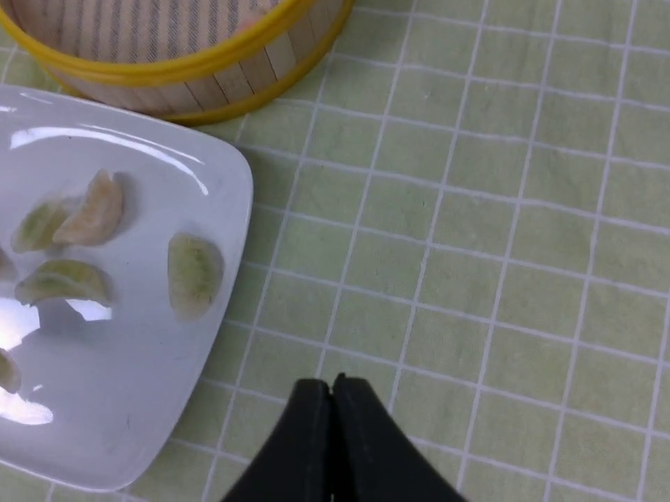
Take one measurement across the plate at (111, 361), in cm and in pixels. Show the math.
True size ≈ 23.7 cm
Edges: (10, 465), (112, 109)
Size in pixels = √((112 − 10)² + (465 − 109)²) = 370 px
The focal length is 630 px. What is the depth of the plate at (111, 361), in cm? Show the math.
Distance = focal length × true size / size in pixels = 630 × 23.7 / 370 = 40.4 cm
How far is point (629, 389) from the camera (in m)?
0.363
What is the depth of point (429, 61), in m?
0.430
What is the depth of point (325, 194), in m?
0.416
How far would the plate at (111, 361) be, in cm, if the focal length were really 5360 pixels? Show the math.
Distance = focal length × true size / size in pixels = 5360 × 23.7 / 370 = 343.3 cm
